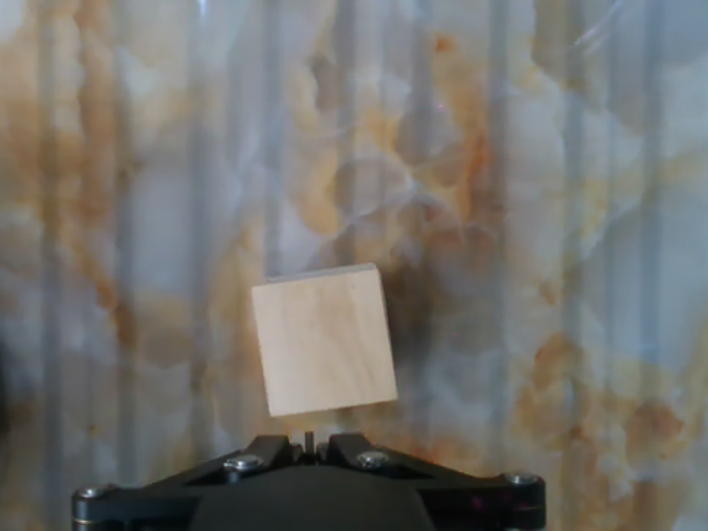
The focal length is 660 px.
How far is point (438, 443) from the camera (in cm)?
36.1
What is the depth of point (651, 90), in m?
0.351
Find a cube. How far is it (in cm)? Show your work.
Position in the image: (325, 339)
Edge pixels: (313, 272), (334, 409)
Span in the image = sqrt((334 - 313)^2 + (409 - 272)^2) = 139 px
Actual span: about 6.3 cm
Depth = focal length * actual span / span in the image = 660 * 6.3 / 139 = 29.9 cm
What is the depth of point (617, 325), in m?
0.357
